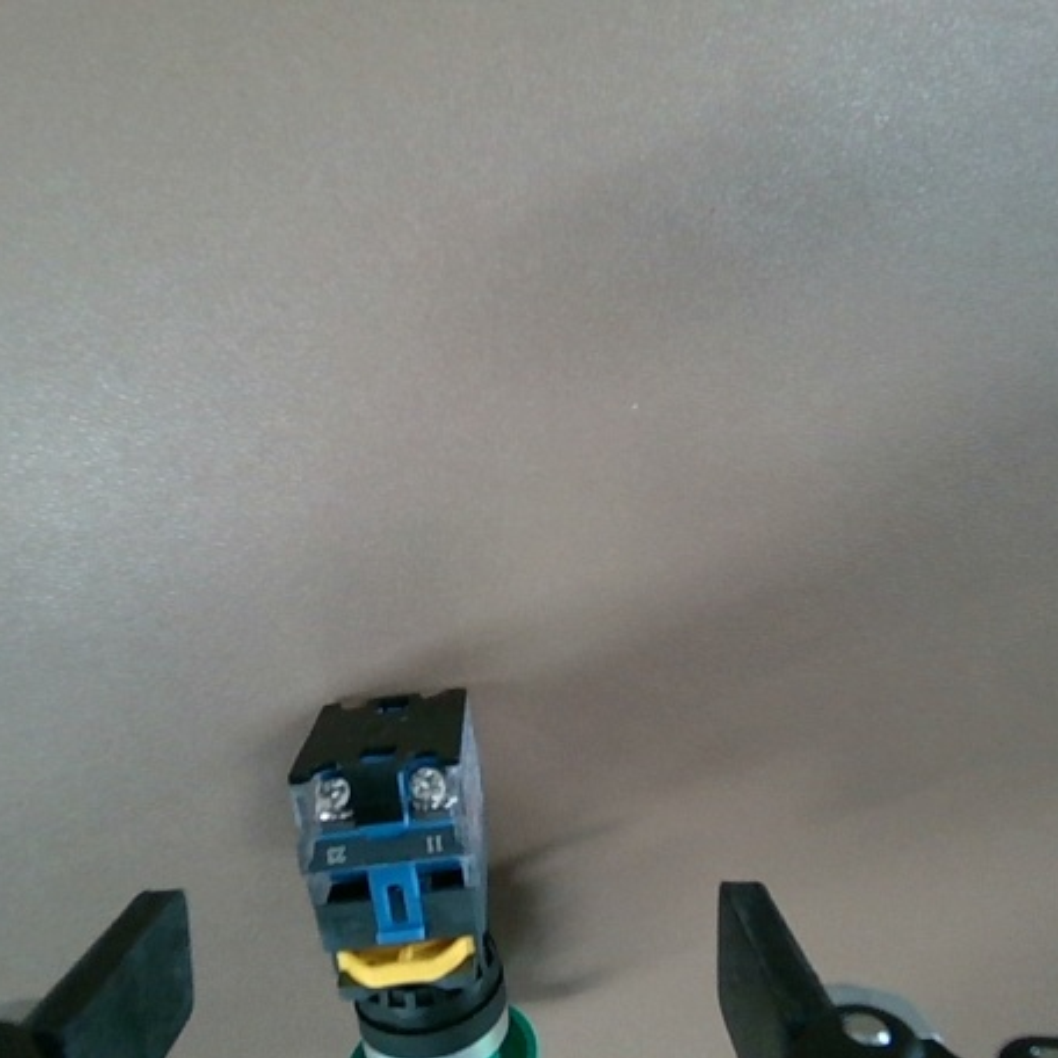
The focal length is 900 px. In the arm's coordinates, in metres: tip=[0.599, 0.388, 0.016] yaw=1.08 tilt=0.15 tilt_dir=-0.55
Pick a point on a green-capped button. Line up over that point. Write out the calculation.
Green-capped button: at (400, 871)
Going straight down, the gripper lands at: (458, 906)
Offset right in the picture ≈ -0.008 m
Offset up in the picture ≈ 0.016 m
Picture right, in the arm's axes = (cos(yaw), sin(yaw)) = (cos(1.08), sin(1.08)) = (0.471, 0.882)
Picture up, in the arm's axes = (-sin(yaw), cos(yaw)) = (-0.882, 0.471)
Move = offset right × picture right + offset up × picture up = -0.008 × (0.471, 0.882) + 0.016 × (-0.882, 0.471) = (-0.018, 0.000) m
New position = tip + move = (0.599, 0.388) + (-0.018, 0.000) = (0.581, 0.388) m
Length of the move = √((-0.018)² + 0.000²) = 0.018 m
Lined up already (within 0.02 m)? 0.018 < 0.02, so yes
